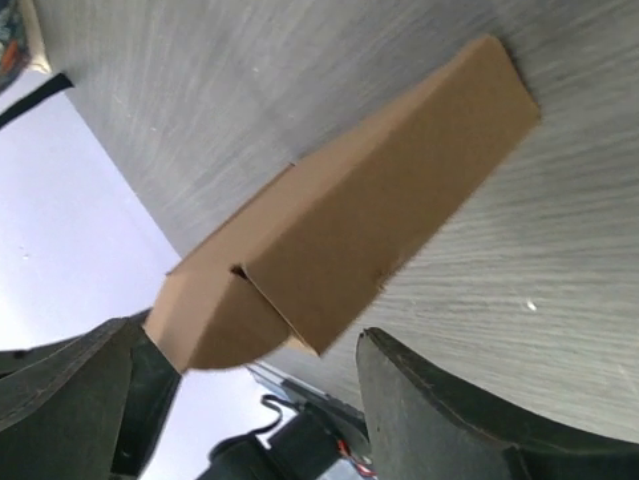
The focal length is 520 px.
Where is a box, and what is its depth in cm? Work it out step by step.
Location: (306, 255)
Opposite edges: (180, 370), (515, 72)
Size in pixels = √((515 - 180)² + (370 - 72)²) = 448 px
True size ≈ 10.4 cm
Depth = focal length · true size / size in pixels = 520 · 10.4 / 448 = 12.1 cm
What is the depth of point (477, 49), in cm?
12.1
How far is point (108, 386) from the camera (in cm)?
12.4
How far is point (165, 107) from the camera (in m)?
0.367
